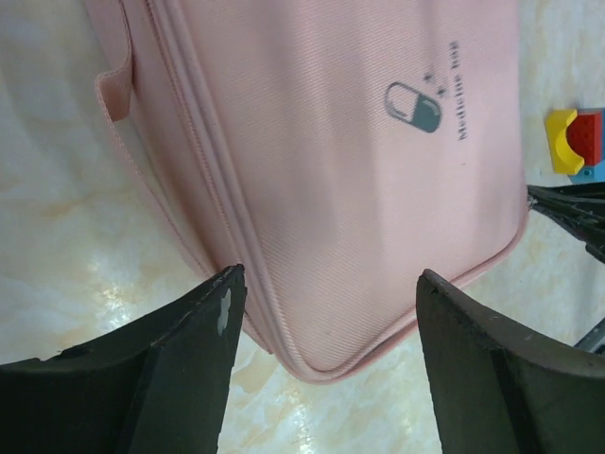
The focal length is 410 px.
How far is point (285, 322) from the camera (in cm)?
18.6
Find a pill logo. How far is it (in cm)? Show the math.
Location: (410, 106)
Opposite edges: (405, 122), (420, 92)
Apparent span = sqrt((420 - 405)^2 + (122 - 92)^2) = 34 px
Physical span ≈ 1.7 cm
Distance from the camera = focal length * physical span / apparent span = 410 * 1.7 / 34 = 20.5 cm
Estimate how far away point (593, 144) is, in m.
0.495
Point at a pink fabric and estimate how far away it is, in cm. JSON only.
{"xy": [324, 111], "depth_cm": 17.6}
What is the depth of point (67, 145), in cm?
20.8
